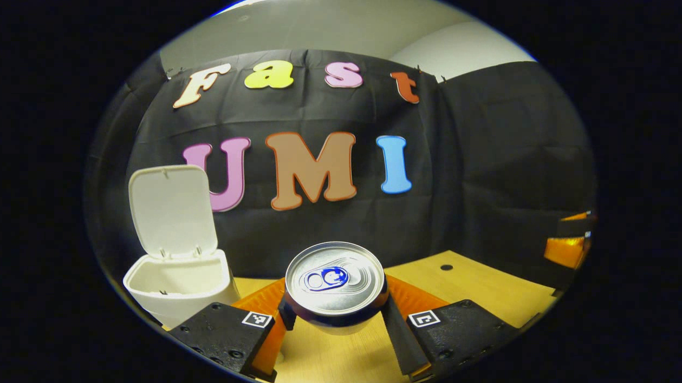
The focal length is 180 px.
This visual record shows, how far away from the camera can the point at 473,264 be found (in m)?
0.474

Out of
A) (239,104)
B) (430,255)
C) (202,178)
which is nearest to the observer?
(202,178)

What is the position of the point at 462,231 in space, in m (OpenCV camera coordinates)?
(0.606, 0.224, 0.671)

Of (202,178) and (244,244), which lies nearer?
(202,178)

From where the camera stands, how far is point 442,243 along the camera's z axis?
2.383 feet

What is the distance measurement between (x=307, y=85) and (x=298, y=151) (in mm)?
365

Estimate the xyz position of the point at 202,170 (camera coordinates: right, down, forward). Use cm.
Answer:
(-25.9, -4.7, 24.1)

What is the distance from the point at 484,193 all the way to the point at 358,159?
604 mm

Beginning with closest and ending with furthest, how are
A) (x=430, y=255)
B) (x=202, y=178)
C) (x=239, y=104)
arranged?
(x=202, y=178) → (x=239, y=104) → (x=430, y=255)

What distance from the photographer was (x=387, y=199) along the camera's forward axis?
673 millimetres

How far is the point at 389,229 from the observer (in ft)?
2.225

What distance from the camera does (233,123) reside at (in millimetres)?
522

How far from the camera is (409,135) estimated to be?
69.1 cm

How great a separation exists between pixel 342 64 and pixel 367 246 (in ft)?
3.241

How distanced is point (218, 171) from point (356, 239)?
616 mm

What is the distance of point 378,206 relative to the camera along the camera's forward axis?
2.192ft

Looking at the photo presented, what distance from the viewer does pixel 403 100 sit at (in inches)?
27.10

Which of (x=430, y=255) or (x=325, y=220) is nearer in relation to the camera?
(x=325, y=220)

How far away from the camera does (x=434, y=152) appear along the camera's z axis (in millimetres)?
716

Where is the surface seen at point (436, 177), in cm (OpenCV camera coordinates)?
(45.5, -7.6, 72.6)

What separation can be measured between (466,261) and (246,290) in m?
0.873

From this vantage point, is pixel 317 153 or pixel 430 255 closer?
pixel 317 153

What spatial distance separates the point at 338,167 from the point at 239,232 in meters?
0.469
